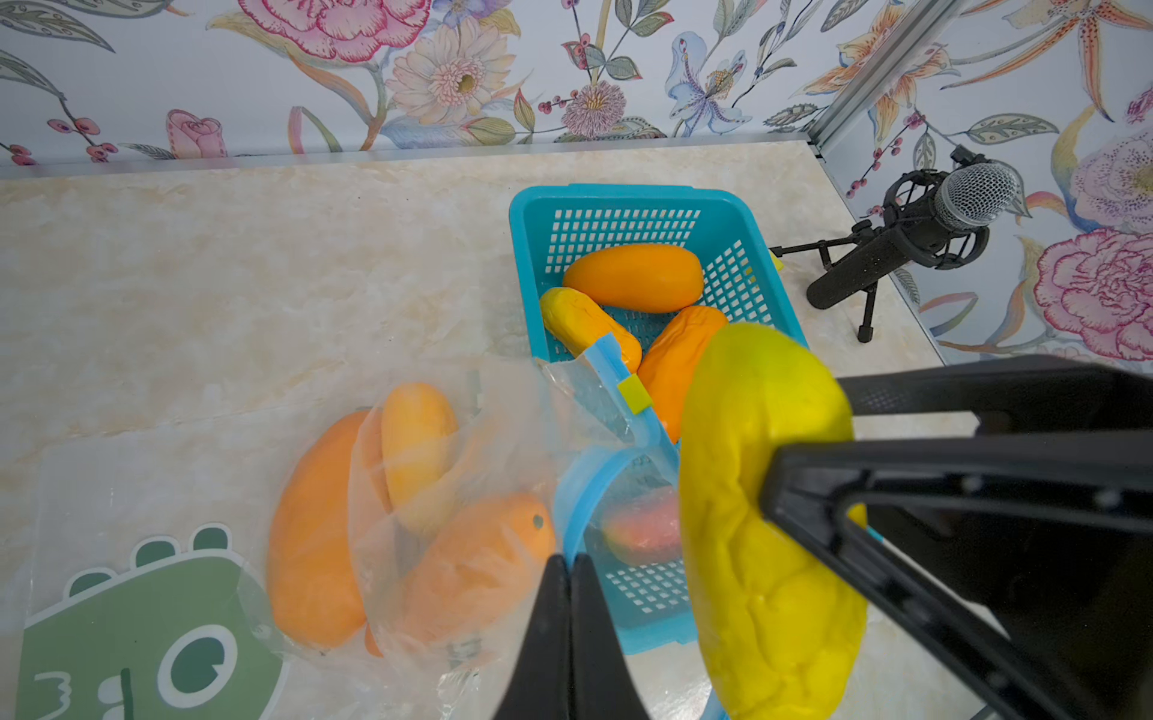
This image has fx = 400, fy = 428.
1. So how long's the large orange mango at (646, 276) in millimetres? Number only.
144
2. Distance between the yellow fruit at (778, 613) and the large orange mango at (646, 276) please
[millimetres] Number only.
338
